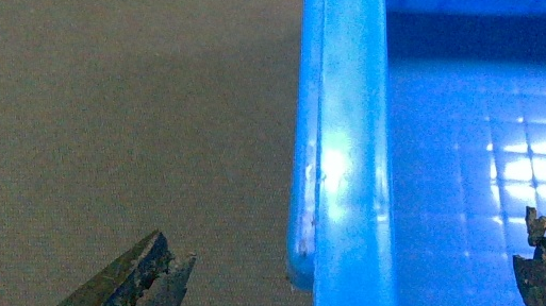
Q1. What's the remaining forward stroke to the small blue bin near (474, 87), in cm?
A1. 19.8

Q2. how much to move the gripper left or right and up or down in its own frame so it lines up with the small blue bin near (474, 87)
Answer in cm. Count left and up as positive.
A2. [-9.9, -3.8]

